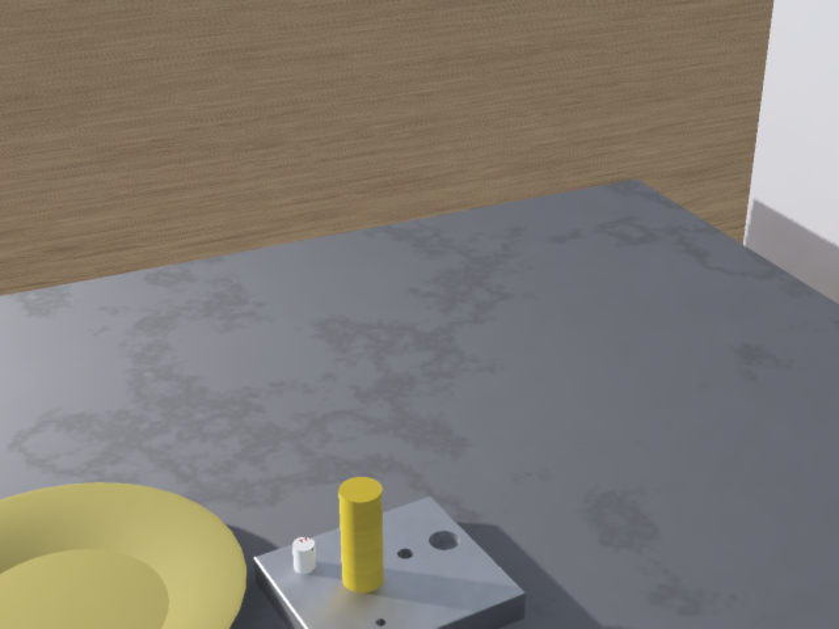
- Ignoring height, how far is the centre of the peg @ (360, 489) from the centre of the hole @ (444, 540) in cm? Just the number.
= 4.6
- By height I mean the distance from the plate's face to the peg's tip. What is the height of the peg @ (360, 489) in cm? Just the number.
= 4.9
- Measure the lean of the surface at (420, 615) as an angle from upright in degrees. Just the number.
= 90
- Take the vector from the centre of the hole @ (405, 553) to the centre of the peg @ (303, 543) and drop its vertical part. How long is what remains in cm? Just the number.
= 4.7
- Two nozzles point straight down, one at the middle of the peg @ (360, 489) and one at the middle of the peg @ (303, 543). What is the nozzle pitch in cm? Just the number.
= 2.8
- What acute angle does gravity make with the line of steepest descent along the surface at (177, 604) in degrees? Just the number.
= 64
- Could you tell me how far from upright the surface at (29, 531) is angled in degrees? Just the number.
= 68
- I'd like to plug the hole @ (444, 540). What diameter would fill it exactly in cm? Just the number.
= 1.4
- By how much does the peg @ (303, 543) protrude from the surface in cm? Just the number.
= 1.3
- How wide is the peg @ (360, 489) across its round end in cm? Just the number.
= 1.9
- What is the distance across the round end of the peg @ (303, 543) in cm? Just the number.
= 1.0
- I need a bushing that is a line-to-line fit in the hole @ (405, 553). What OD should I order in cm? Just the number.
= 0.7
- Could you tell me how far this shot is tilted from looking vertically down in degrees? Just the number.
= 62
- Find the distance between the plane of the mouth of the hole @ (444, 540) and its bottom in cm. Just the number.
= 0.6
